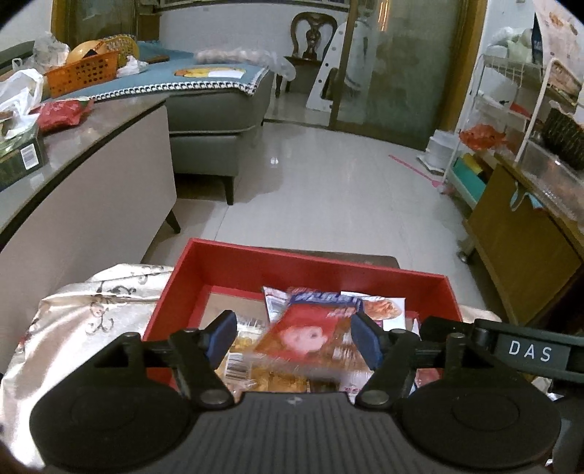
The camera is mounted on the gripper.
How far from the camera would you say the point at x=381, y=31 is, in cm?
I'd say 117.6 cm.

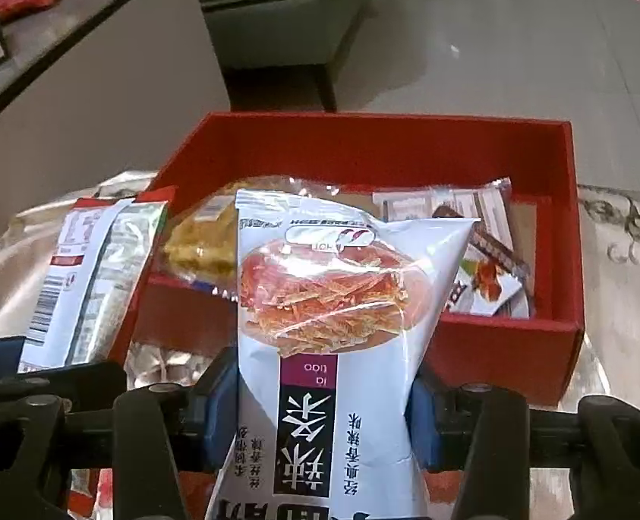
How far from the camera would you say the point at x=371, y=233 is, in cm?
I'd say 13.8 cm.

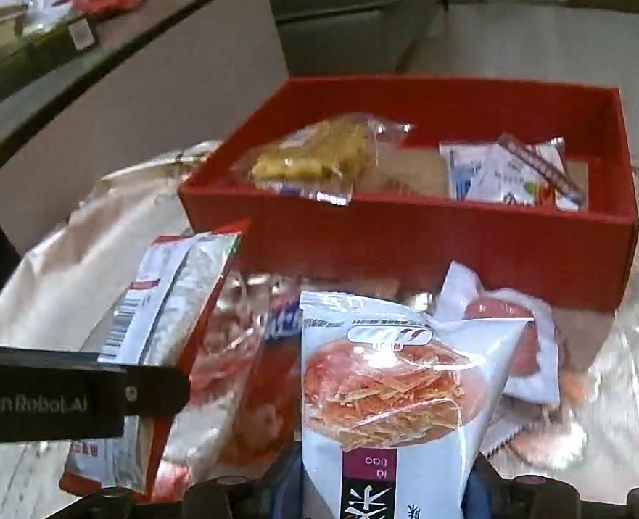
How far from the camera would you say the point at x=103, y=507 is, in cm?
I'd say 8.2 cm.

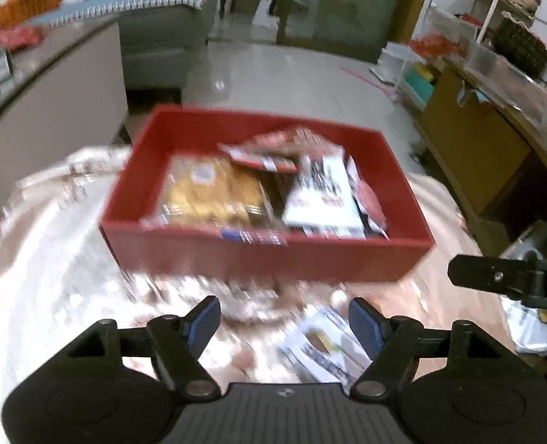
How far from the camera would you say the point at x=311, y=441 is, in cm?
I'd say 4.2 cm.

